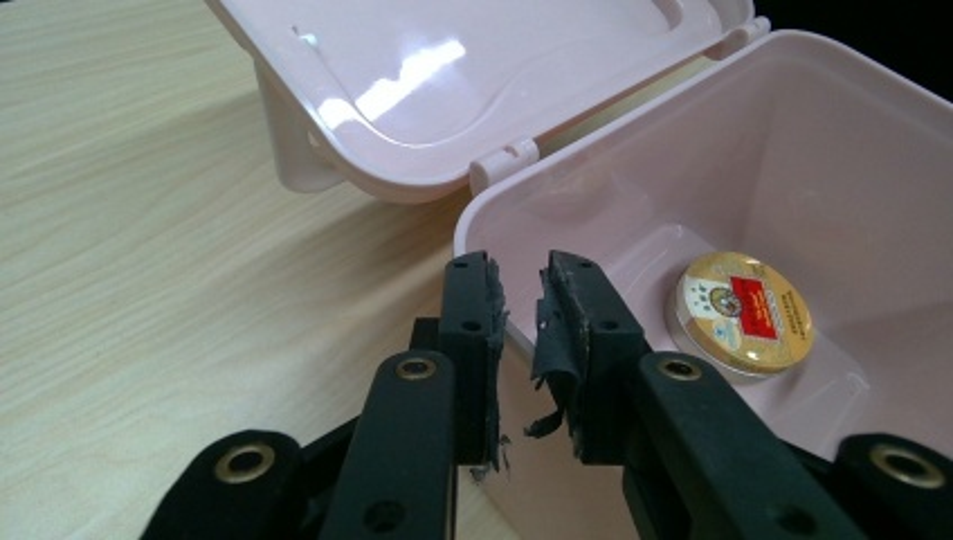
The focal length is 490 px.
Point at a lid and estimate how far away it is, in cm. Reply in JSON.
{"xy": [742, 316], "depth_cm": 24.2}
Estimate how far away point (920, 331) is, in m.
0.231
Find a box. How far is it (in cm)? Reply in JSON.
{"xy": [778, 163], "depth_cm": 24.6}
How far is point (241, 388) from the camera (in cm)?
21.5
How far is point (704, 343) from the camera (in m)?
0.235
